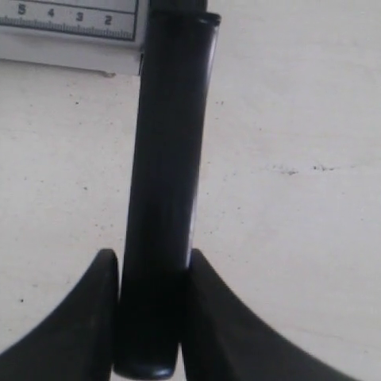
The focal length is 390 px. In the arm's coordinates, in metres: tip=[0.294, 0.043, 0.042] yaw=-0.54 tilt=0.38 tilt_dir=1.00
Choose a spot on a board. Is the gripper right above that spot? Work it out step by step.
Board: at (24, 27)
Where the gripper would land: (147, 277)
Gap right in the picture ≈ -0.046 m
Gap up in the picture ≈ 0.085 m
Picture right, in the arm's axes = (cos(yaw), sin(yaw)) = (cos(-0.54), sin(-0.54)) = (0.858, -0.514)
Picture up, in the arm's axes = (-sin(yaw), cos(yaw)) = (0.514, 0.858)
Move = gap right × picture right + gap up × picture up = -0.046 × (0.858, -0.514) + 0.085 × (0.514, 0.858) = (0.004, 0.097) m
Target = tip + move = (0.294, 0.043) + (0.004, 0.097) = (0.298, 0.140) m
Length of the move = √(0.004² + 0.097²) = 0.097 m
Lined up (within 0.02 m)? 0.097 ≥ 0.02, so no
